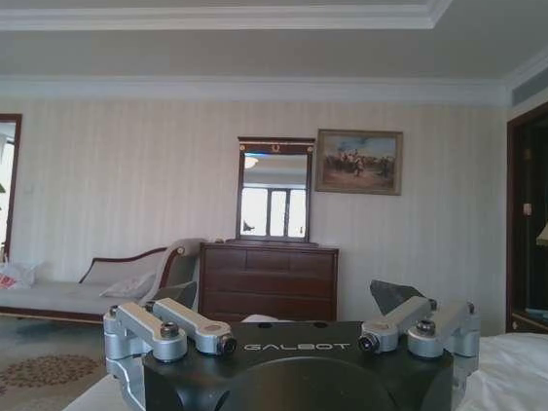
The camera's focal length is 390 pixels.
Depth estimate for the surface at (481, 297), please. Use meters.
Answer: 3.55 m
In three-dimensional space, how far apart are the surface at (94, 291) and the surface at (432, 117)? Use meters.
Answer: 3.48 m
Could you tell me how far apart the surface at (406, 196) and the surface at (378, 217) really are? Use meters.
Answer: 0.33 m
